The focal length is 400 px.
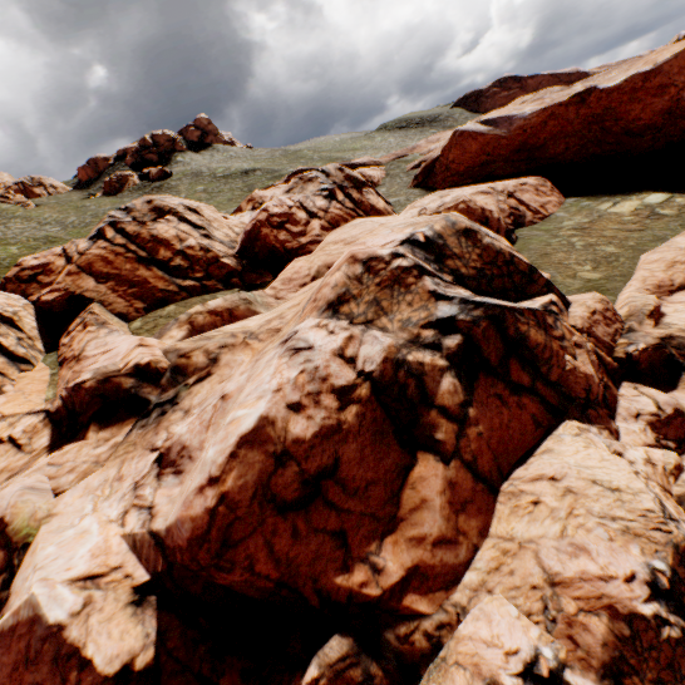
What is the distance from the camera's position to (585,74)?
232 ft

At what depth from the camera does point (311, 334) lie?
11.9 meters

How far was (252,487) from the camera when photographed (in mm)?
8421

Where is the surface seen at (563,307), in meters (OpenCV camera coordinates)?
(7.77, -1.26, 14.21)

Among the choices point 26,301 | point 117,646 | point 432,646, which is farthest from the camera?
point 26,301

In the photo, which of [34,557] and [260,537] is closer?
[260,537]

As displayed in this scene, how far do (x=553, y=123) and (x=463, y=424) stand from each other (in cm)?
3769

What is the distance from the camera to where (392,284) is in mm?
12336

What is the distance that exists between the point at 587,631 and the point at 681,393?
9446 millimetres

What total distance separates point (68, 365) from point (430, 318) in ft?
69.9

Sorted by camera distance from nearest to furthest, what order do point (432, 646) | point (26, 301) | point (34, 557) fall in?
point (432, 646)
point (34, 557)
point (26, 301)

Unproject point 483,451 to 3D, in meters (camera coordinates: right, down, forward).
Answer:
(3.37, 2.57, 9.86)

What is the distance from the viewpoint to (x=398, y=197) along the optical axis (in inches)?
1687

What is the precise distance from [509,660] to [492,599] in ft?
3.70

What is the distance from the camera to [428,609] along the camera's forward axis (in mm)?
8309

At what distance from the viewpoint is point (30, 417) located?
18.4m

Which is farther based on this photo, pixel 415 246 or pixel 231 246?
pixel 231 246

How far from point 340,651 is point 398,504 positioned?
2910 millimetres

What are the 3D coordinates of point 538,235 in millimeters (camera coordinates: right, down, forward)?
(13239, -7321, 26986)

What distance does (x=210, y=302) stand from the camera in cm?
2185

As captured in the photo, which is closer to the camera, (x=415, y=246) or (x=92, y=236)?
(x=415, y=246)

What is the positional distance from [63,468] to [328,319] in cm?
1135

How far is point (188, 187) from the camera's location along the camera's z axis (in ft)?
205
